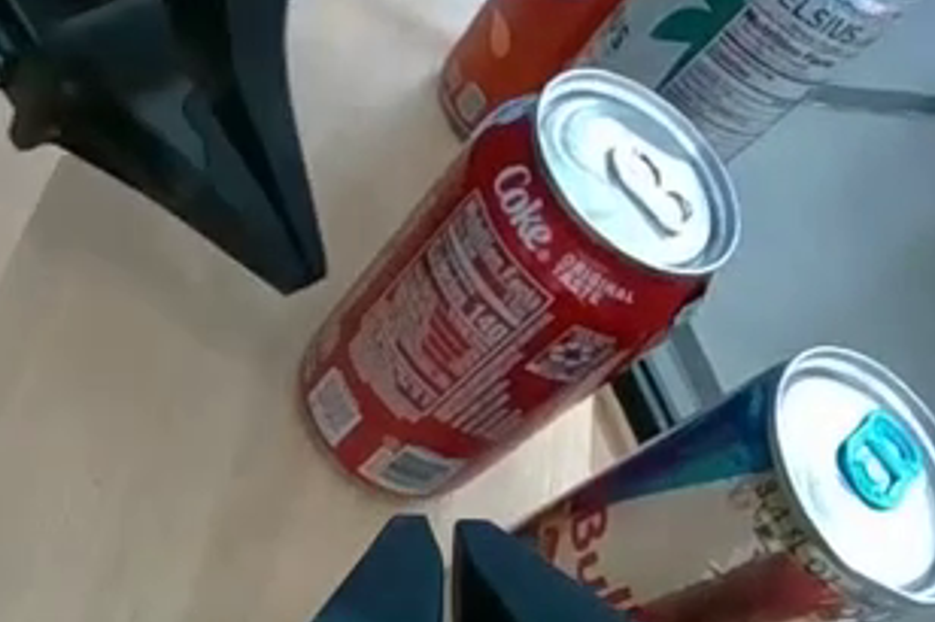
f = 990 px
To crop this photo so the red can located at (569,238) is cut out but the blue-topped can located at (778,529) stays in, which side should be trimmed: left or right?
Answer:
left
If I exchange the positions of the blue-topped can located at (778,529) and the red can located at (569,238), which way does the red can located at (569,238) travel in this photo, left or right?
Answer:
right
